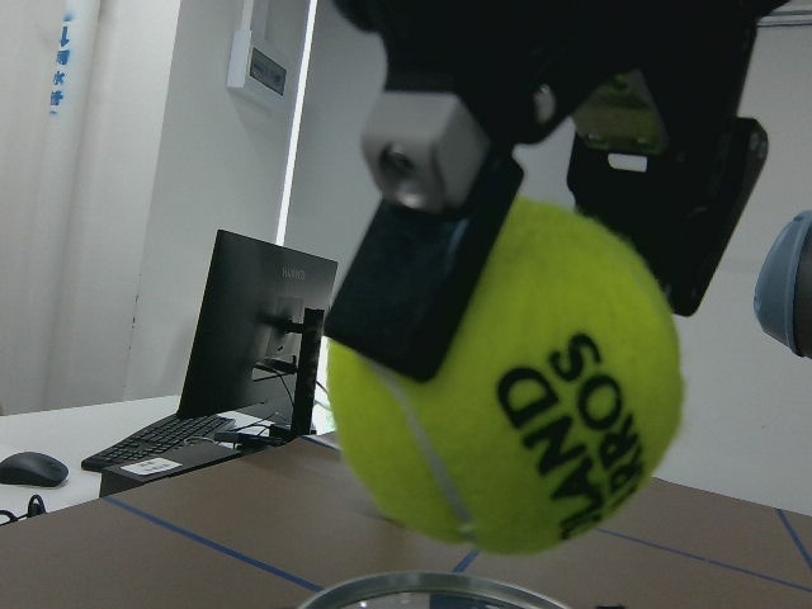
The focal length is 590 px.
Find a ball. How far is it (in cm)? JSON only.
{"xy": [546, 418], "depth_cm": 11.1}
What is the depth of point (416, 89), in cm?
8.9
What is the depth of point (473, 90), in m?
0.088
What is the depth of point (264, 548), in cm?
62.4
